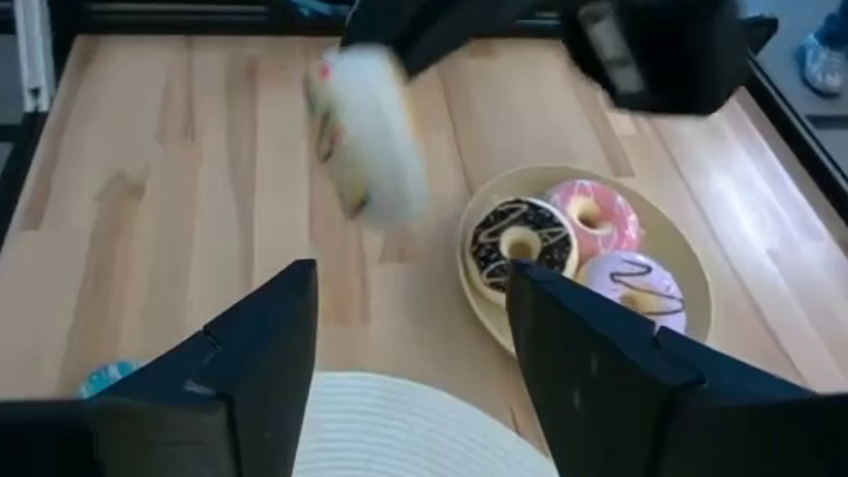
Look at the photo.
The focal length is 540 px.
- Which of the image's two halves, right or left, should you print if you want the part of the beige plate at 690,270 out of the print?
A) left
B) right
- A
- With col = int(2 * x / width), which index would the beige plate at 690,270 get, column 1 or column 0?
A) column 1
B) column 0
- A
